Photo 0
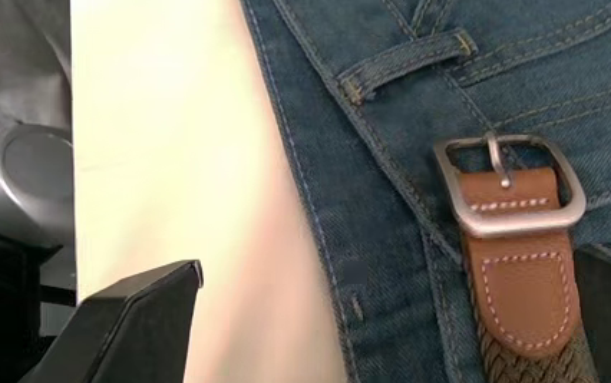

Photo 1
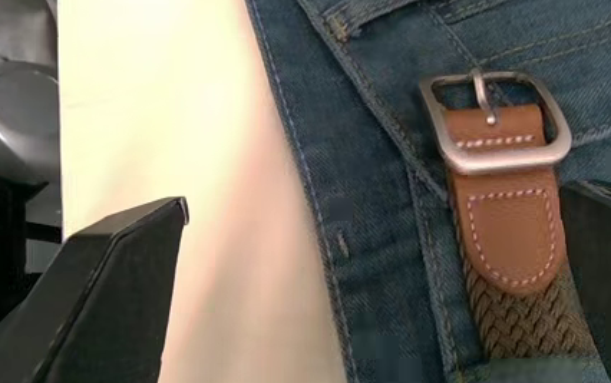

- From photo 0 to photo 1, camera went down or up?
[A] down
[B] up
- [A]
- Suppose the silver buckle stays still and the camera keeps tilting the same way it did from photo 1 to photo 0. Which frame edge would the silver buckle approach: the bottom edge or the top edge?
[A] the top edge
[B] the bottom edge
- [B]
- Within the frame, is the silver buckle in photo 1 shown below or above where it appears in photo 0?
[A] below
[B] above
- [B]
